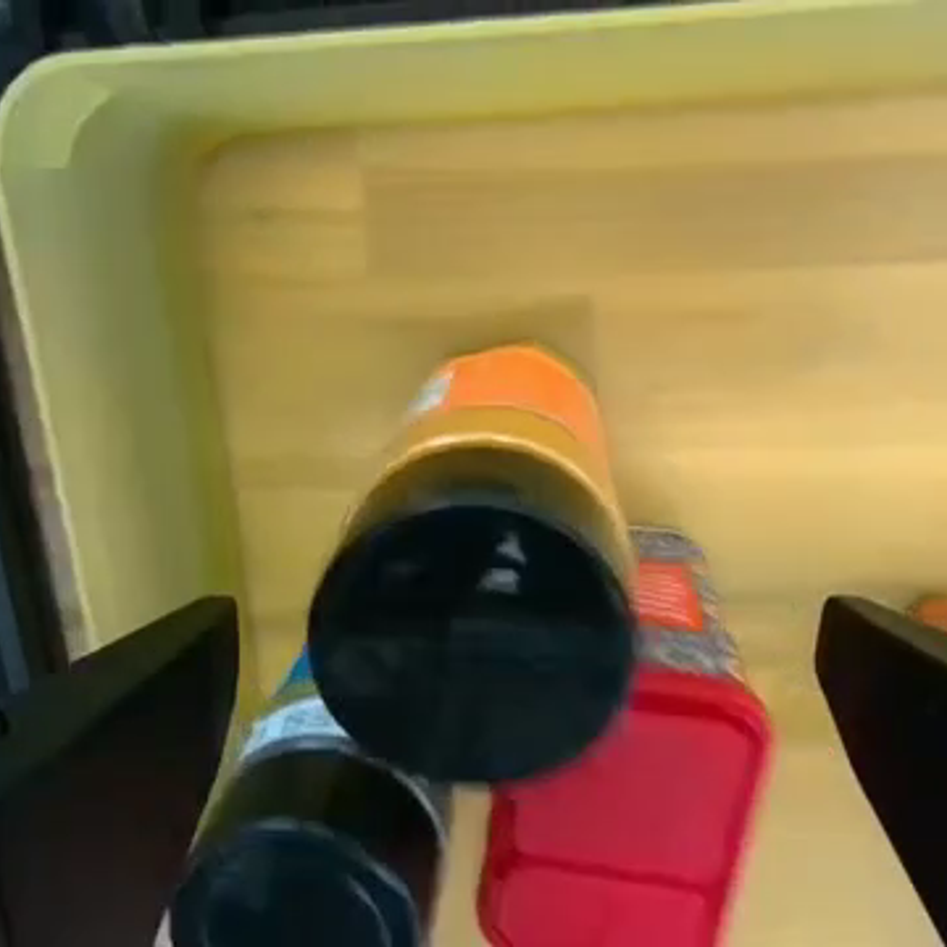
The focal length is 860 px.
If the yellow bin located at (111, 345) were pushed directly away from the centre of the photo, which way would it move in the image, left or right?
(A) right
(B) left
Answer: (B) left
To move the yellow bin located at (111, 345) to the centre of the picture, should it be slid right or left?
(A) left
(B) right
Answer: (B) right
